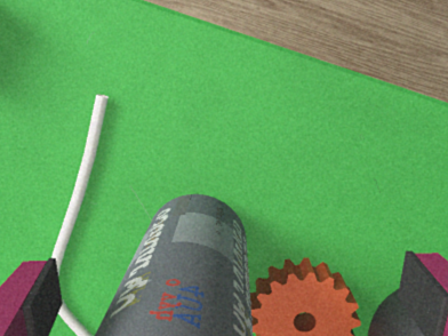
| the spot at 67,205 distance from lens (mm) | 237 |
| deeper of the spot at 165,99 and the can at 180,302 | spot at 165,99 |
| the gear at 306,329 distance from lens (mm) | 236 |
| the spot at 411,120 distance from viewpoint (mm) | 222 |
